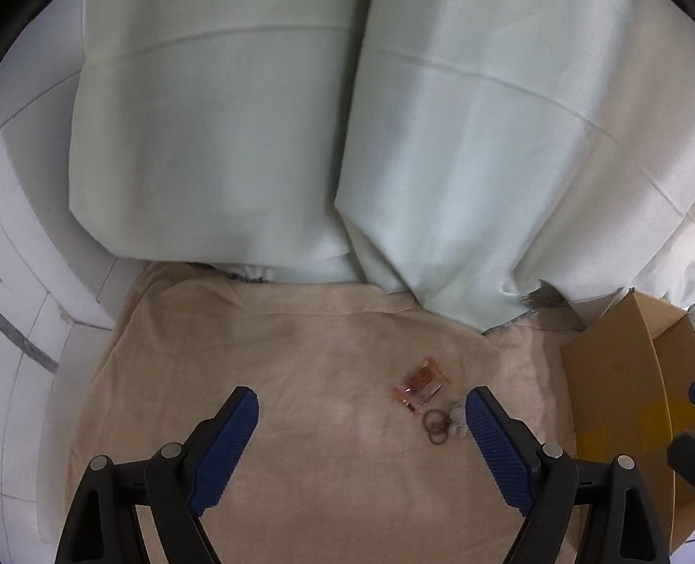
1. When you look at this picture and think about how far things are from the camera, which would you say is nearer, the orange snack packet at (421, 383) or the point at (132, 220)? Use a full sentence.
Looking at the orange snack packet at (421, 383) and the point at (132, 220), what sits nearer the lens is the point at (132, 220).
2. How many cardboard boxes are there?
One
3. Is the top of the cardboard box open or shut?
Open
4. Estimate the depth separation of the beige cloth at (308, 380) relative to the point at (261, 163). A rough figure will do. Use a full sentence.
Seen from the camera, the beige cloth at (308, 380) lies further off than the point at (261, 163) by about 10cm.
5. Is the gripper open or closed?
The gripper is open.
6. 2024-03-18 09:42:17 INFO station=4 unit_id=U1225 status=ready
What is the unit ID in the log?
U1225
